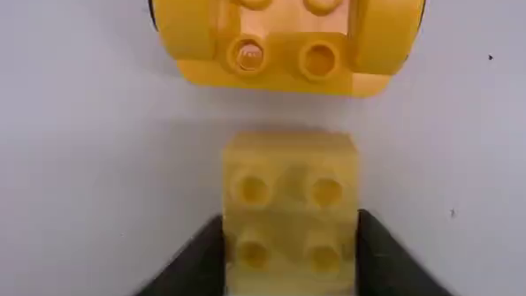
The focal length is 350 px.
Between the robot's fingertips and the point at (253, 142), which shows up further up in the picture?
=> the point at (253, 142)
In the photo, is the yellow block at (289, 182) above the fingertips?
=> yes
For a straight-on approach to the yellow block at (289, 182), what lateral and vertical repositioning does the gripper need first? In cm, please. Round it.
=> 0 left; 2 up
